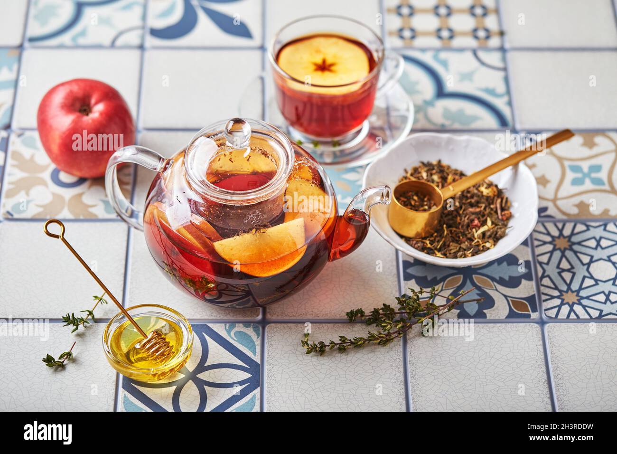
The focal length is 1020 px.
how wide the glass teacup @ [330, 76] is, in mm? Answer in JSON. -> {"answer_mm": 96}
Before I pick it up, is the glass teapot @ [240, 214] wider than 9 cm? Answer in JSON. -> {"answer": true}
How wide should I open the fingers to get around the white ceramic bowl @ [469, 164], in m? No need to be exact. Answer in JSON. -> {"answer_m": 0.14}
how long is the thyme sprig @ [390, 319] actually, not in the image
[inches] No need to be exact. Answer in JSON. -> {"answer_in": 5}
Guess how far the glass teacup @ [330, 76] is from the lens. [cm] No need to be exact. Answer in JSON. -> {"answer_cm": 81}
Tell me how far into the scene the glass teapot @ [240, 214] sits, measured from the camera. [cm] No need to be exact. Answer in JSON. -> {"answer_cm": 68}
